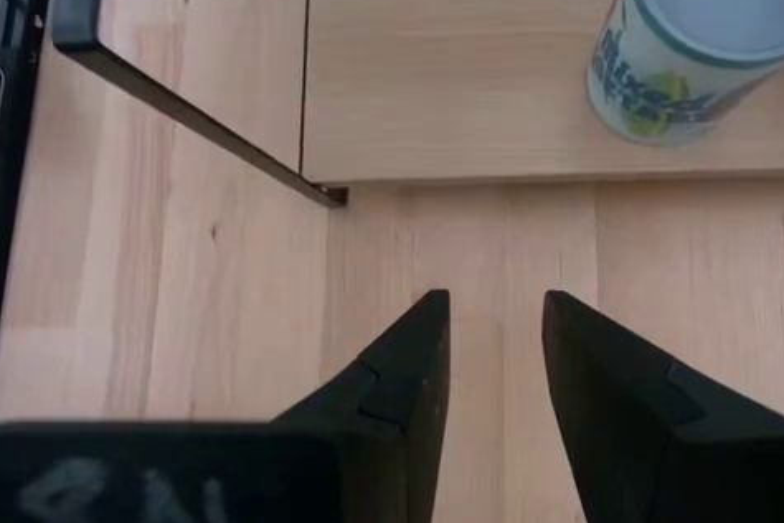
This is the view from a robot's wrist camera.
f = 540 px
Along the hand's up/down axis, how far is the black bar at pixel (x=113, y=73) from the gripper's pointing line? Use m.
=> up: 0.047
Give me the fingertip distance to the can at pixel (x=730, y=0). Use m.
=> 0.128
Based on this wrist cam shot, is the black bar at pixel (x=113, y=73) left of where the TCP is now?
=> yes
how far ahead of the gripper tips is the black bar at pixel (x=113, y=73) along its axis
Use m.
=> 0.037
